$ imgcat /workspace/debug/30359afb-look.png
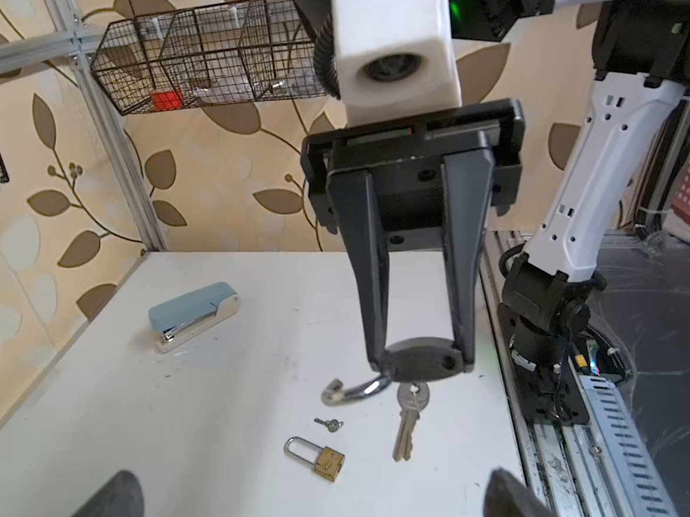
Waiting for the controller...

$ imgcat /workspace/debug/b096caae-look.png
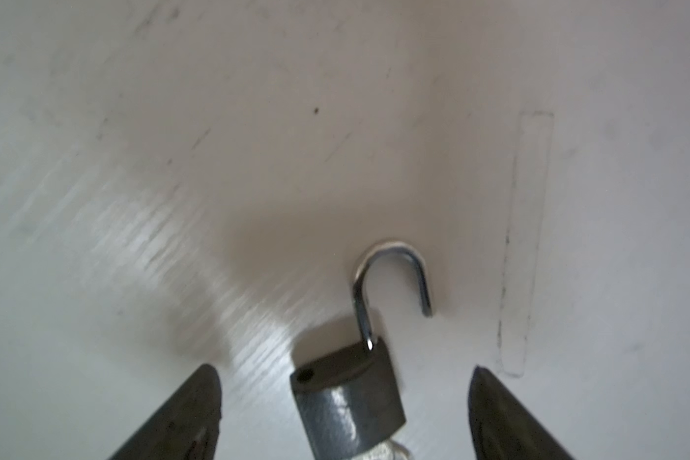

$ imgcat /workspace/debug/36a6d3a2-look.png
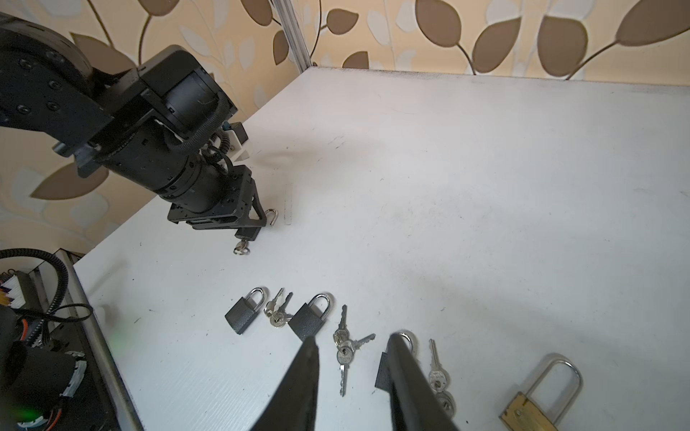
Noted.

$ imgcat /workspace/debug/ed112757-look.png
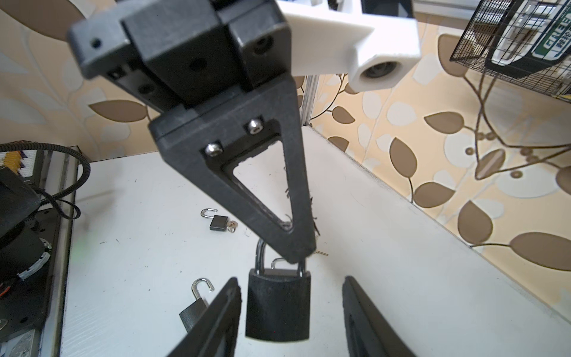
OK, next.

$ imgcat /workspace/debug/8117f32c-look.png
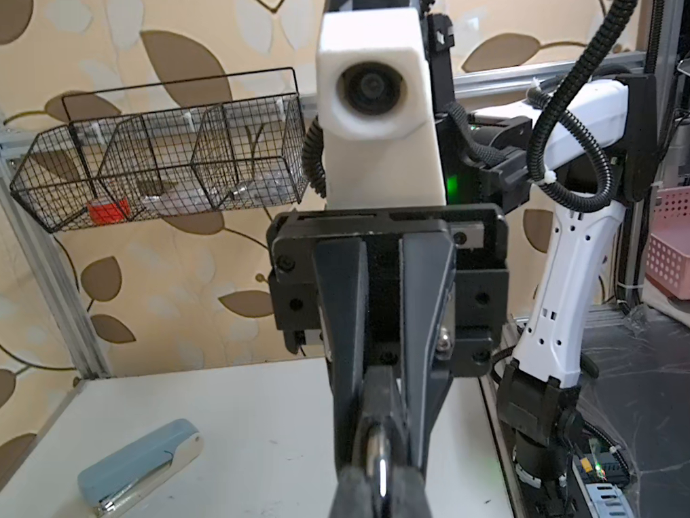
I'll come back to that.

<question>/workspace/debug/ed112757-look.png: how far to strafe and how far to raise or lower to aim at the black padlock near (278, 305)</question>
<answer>0.6 cm left and 0.7 cm down</answer>
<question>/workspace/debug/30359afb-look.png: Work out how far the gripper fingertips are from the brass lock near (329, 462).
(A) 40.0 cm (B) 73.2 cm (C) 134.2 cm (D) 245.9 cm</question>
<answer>(A)</answer>
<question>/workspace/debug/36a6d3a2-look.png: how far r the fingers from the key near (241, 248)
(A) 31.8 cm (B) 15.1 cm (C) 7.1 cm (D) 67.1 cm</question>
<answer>(A)</answer>
